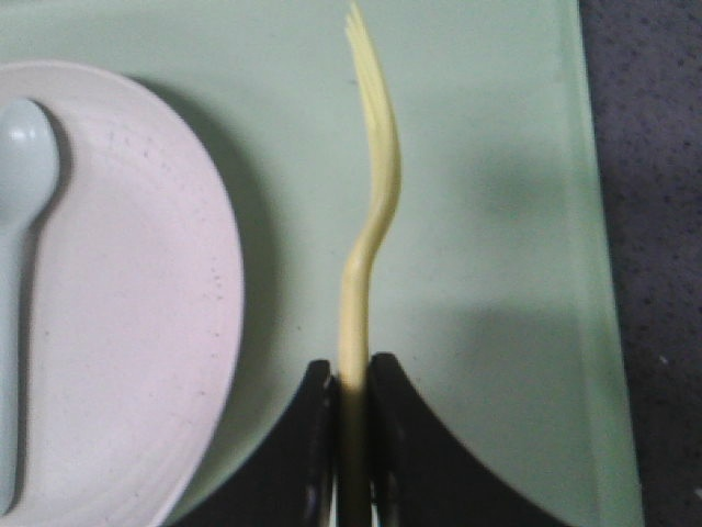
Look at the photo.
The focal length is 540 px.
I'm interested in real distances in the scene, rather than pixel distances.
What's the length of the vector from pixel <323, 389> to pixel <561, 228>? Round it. 12 cm or so.
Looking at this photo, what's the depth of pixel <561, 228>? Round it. It's 19 cm away.
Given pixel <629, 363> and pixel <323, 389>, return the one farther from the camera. Farther: pixel <629, 363>
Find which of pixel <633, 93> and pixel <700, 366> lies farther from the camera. It's pixel <633, 93>.
